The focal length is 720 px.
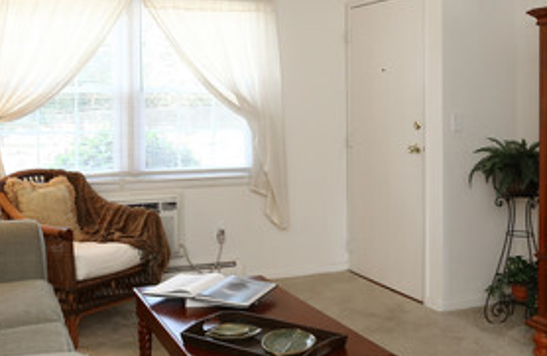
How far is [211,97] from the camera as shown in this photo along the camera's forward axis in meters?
5.10

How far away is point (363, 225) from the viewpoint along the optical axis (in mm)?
5264

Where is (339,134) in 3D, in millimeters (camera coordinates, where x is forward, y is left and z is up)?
(5407, -501, 334)

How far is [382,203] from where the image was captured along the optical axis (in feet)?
16.4

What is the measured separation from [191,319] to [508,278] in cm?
226

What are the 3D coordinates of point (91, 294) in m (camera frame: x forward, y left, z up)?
(3.92, 0.98, -0.62)

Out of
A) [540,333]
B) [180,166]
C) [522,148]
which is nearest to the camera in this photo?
[540,333]

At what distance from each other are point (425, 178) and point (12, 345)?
282cm

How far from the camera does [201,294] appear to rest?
299 cm

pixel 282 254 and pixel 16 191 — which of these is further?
pixel 282 254

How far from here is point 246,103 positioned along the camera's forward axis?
5.06 meters

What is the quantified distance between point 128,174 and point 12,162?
74 centimetres

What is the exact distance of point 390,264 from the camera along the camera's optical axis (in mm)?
4955

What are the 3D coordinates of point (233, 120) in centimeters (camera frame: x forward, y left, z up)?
(517, 29, 42)

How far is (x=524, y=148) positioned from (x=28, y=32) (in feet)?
10.3

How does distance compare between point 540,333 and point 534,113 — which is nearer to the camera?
point 540,333

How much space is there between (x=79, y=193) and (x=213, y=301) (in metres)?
1.90

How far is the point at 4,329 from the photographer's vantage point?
269 centimetres

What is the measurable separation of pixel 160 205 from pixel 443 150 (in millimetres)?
1927

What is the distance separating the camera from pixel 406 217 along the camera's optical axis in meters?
4.75

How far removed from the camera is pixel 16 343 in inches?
97.2

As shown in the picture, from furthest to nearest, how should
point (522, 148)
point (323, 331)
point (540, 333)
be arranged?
point (522, 148), point (540, 333), point (323, 331)

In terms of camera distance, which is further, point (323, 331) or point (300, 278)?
point (300, 278)
